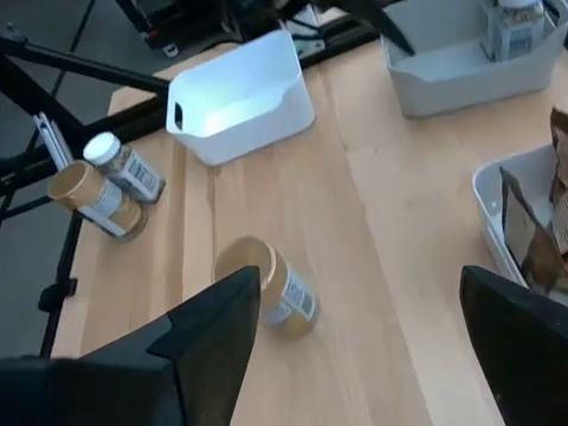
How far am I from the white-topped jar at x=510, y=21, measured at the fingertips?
0.417 m
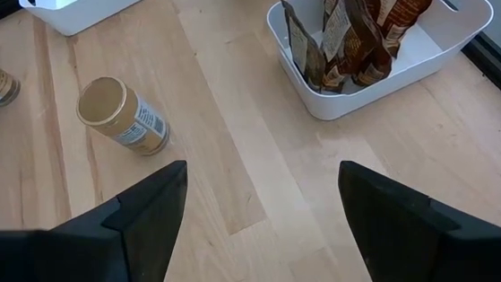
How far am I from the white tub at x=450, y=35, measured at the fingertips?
0.343 m
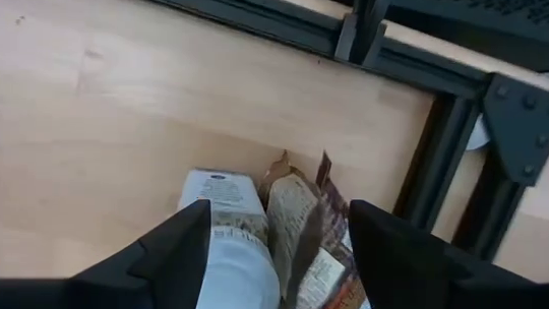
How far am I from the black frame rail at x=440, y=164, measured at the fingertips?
0.155 m
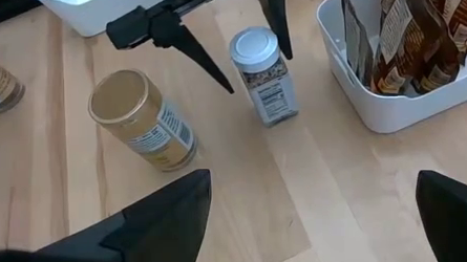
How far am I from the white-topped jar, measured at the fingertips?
0.205 m
